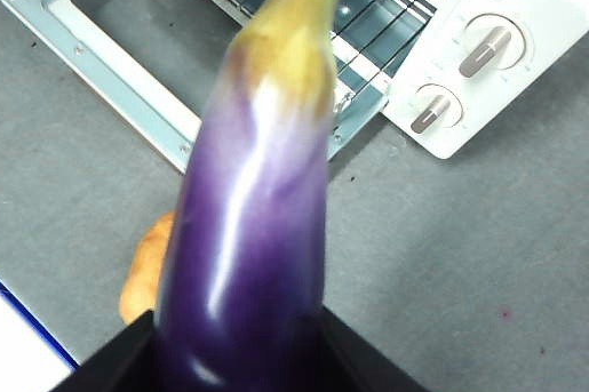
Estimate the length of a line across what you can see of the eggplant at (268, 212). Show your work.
True size ≈ 2.8 cm
Edges: (176, 209), (324, 215)
Size in the image = √((324 - 176)² + (215 - 209)²) = 148 px
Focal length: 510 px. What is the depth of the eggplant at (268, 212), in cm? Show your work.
Distance = focal length · true size / size in the image = 510 · 2.8 / 148 = 9.6 cm
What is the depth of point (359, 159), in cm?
44.3
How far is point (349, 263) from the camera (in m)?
0.41
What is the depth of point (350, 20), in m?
0.46
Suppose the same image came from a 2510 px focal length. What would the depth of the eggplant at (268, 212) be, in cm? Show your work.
Distance = focal length · true size / size in the image = 2510 · 2.8 / 148 = 47.5 cm
